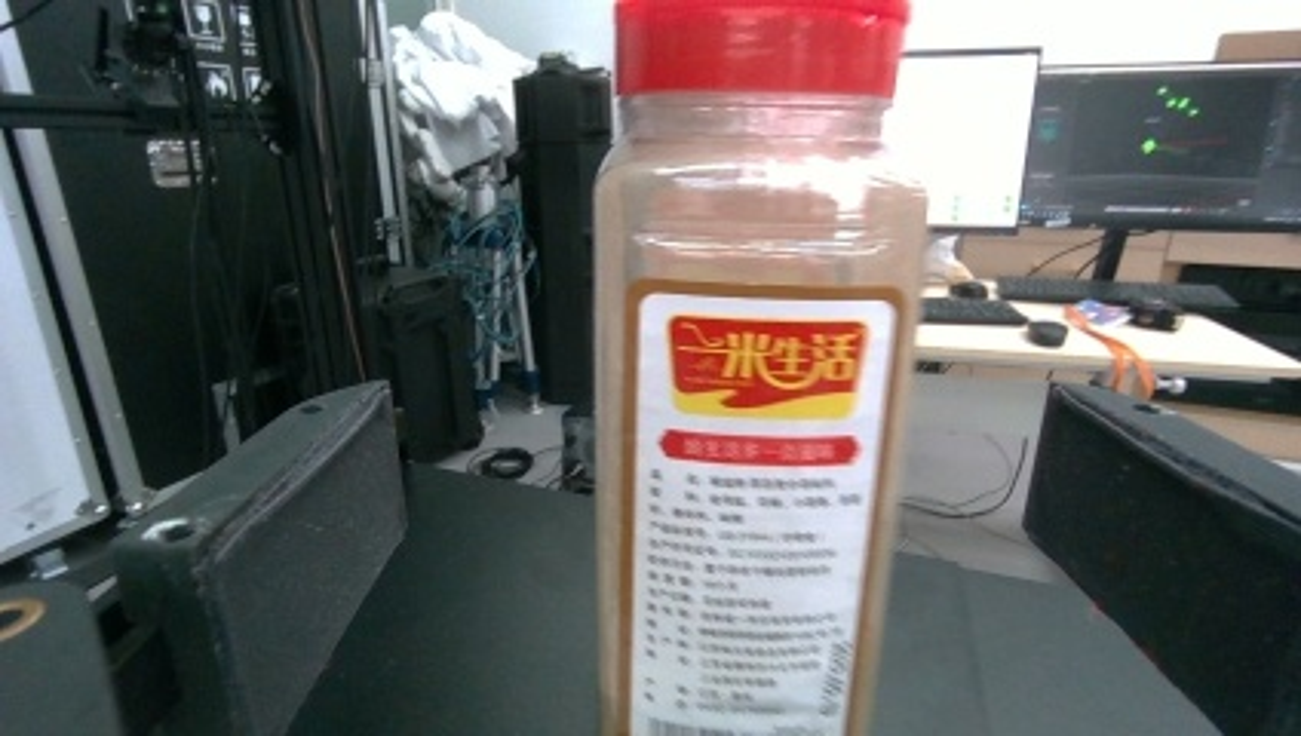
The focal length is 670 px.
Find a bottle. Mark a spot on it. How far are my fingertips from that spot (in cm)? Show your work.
Where the fingertips would meet: pixel (702, 406), depth ≈ 11.2 cm
Bottle: pixel (762, 213), depth ≈ 12.7 cm
Forward = object depth − fingertip depth = 12.7 − 11.2 = 1.5 cm
Right of the fingertips ≈ 1.3 cm
Down from the fingertips ≈ -3.6 cm
Straight-line distance = √(forward² + right² + down²) = √(1.5² + 1.3² + (-3.6)²) = 4.1 cm
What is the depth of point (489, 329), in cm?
232.3
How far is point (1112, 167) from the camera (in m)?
1.343
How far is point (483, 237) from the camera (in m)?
2.271
